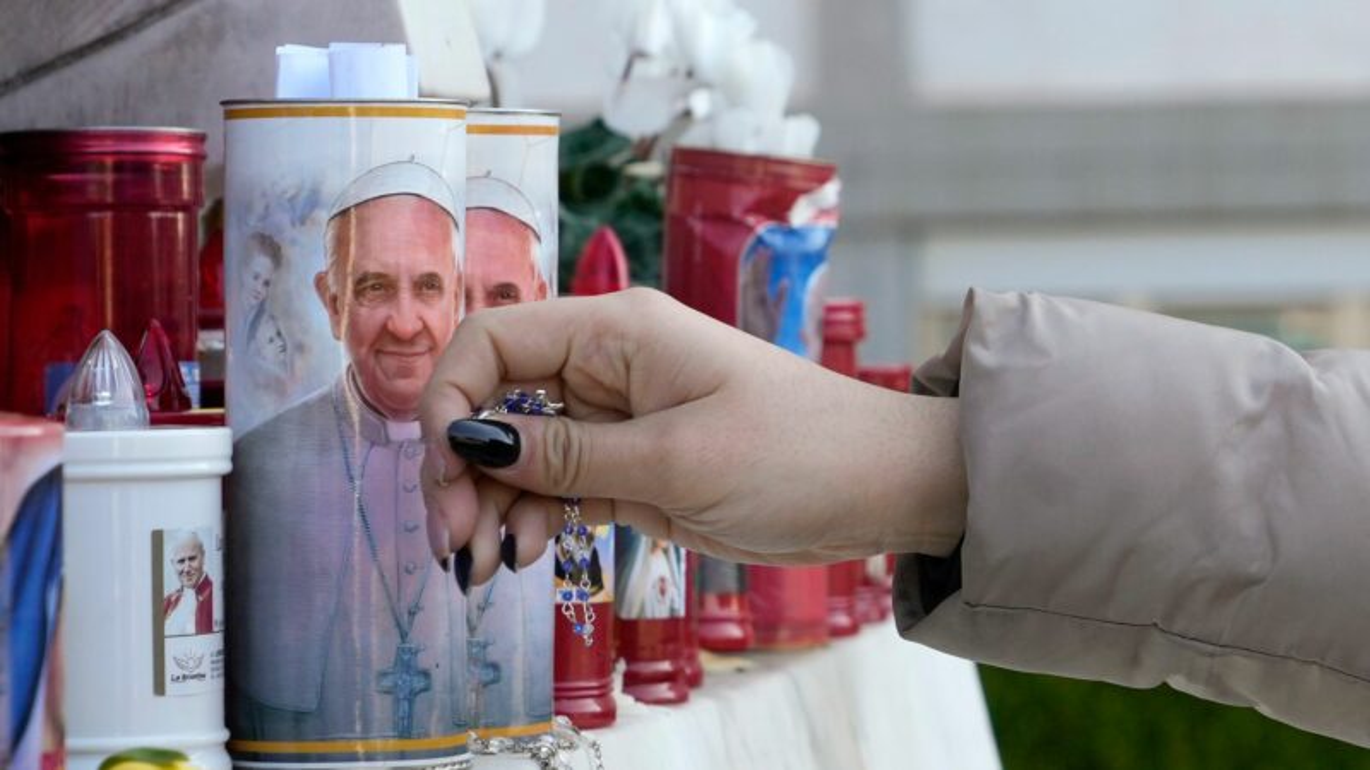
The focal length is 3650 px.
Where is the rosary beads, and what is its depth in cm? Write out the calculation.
Pixel: (569, 534)
Edge pixels: (521, 390), (593, 640)
Size in pixels = √((593 - 521)² + (640 - 390)²) = 260 px
Physical size ≈ 8.1 cm
Distance from the camera = focal length · physical size / size in pixels = 3650 · 8.1 / 260 = 113.7 cm
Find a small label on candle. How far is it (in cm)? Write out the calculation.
Pixel: (187, 611)
Edge pixels: (187, 529), (189, 693)
Size in pixels = √((189 - 187)² + (693 - 529)²) = 164 px
Physical size ≈ 4.3 cm
Distance from the camera = focal length · physical size / size in pixels = 3650 · 4.3 / 164 = 95.7 cm
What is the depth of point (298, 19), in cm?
115.7
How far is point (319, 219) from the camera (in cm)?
99.2
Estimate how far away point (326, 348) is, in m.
0.993
